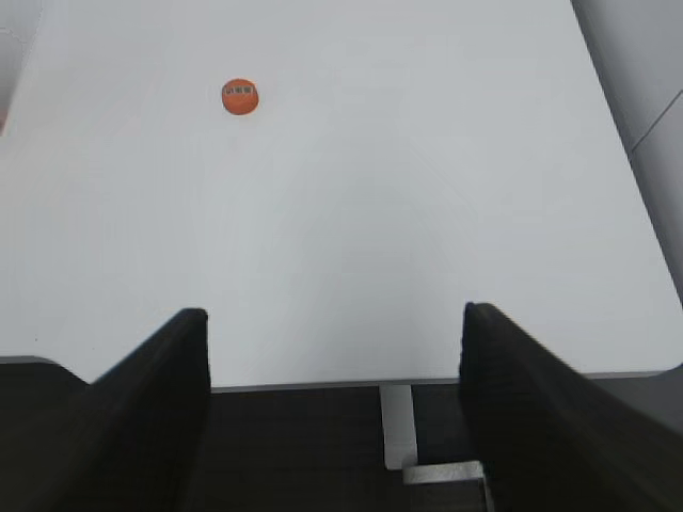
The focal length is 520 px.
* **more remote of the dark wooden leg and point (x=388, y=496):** no dark wooden leg in this image
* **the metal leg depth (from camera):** 97.5 cm
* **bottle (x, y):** not found
